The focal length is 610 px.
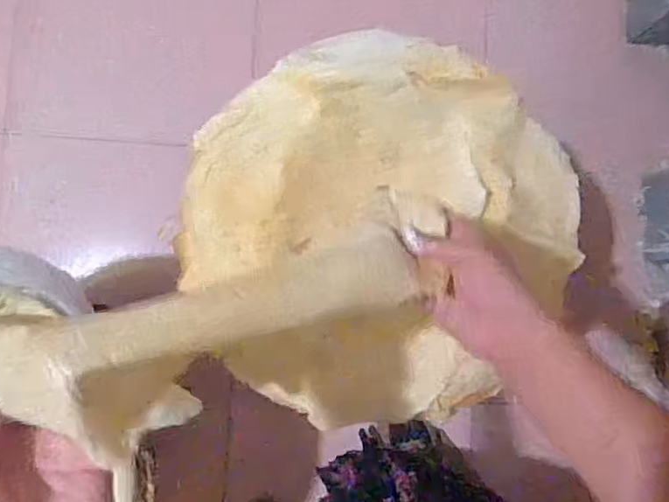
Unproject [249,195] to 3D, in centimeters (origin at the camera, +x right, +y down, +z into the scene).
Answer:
(-10.0, -6.6, 71.5)

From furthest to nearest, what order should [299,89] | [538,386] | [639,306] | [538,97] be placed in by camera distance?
[538,97]
[639,306]
[299,89]
[538,386]

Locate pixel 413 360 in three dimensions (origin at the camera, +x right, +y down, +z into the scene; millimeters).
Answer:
(95, 133, 734)

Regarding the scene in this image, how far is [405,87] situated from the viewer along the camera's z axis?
709 mm

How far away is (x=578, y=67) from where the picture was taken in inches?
50.07

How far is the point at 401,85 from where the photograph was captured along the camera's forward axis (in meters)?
0.71

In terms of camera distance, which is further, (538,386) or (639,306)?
(639,306)

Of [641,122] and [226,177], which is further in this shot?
[641,122]

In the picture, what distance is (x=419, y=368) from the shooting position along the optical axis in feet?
2.41

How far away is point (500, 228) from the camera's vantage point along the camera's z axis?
2.319 ft

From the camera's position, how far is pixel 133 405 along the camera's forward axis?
34.1 centimetres

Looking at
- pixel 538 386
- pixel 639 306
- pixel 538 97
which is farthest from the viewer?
pixel 538 97

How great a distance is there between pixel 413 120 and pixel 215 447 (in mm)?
764

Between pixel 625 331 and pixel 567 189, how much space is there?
59.9 centimetres

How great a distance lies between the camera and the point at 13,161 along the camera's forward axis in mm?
988

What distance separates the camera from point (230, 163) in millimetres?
716

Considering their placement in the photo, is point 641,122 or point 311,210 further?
point 641,122

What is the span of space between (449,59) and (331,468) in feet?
2.38

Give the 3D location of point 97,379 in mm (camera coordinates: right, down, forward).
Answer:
(-120, 65, 305)

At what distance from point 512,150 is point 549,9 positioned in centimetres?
69.7

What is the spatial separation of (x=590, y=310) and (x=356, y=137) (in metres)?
0.77

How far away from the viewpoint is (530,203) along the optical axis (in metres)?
0.73

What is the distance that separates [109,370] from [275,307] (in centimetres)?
42.0
